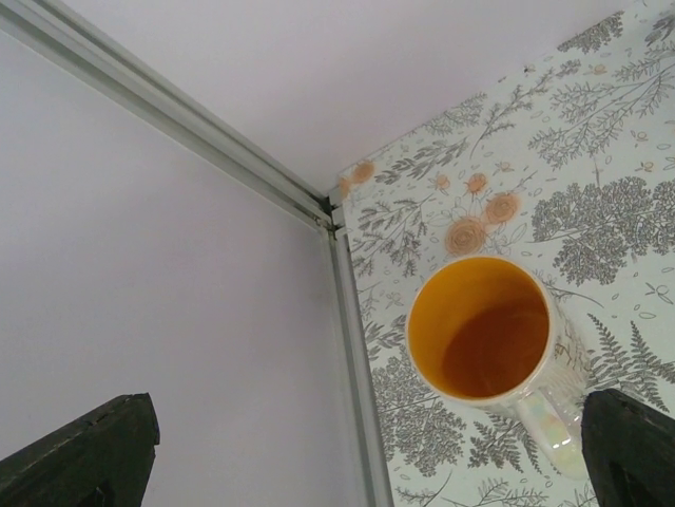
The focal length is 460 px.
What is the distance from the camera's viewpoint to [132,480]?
0.088 meters

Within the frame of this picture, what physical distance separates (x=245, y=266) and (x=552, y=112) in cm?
31.7

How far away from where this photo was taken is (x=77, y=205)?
315 millimetres

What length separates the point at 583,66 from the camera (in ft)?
1.326

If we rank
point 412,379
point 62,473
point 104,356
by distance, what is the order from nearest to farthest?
point 62,473 → point 104,356 → point 412,379

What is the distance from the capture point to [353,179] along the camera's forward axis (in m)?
0.529

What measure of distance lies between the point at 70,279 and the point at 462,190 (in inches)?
12.98

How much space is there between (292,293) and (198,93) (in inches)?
8.38

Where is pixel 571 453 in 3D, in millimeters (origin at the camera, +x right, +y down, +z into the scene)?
(119, 102, 226)

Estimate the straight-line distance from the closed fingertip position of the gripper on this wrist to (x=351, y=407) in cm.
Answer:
37.3

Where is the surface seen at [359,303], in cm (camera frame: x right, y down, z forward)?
(2.2, 5.0, 45.8)

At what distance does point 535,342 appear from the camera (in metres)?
0.335

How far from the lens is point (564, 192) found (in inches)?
14.69

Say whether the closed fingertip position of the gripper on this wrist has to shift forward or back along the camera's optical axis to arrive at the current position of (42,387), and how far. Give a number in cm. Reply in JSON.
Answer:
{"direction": "forward", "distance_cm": 15.8}

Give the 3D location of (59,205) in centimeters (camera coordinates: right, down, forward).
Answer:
(-18.1, -3.1, 30.4)

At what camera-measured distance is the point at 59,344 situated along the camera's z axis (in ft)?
0.884

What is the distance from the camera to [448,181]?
44.8 centimetres

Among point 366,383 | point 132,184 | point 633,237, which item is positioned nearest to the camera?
point 633,237

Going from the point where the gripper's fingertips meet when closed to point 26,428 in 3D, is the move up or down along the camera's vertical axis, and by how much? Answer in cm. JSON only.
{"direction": "down", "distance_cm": 5.5}

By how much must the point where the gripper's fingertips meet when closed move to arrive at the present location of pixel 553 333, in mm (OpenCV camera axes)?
(105, 7, 133)

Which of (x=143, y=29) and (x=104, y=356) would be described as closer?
(x=104, y=356)

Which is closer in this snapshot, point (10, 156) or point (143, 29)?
point (10, 156)

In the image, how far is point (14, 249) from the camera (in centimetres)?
26.9

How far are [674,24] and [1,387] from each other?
0.540 meters

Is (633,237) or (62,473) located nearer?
(62,473)

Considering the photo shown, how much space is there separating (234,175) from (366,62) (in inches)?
6.81

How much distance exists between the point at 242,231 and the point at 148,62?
167 mm
